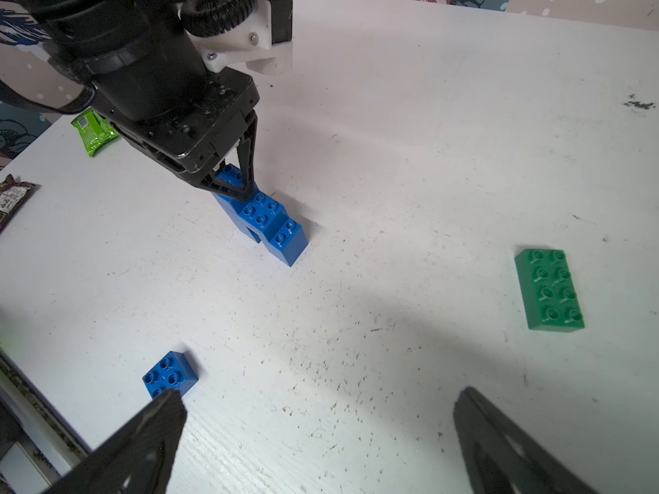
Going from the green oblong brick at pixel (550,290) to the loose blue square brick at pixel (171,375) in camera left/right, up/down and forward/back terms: 32.0 cm to the left, 7.2 cm down and 1.5 cm forward.
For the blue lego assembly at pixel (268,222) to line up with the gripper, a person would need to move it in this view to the right.
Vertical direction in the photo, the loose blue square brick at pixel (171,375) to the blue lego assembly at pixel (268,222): up.
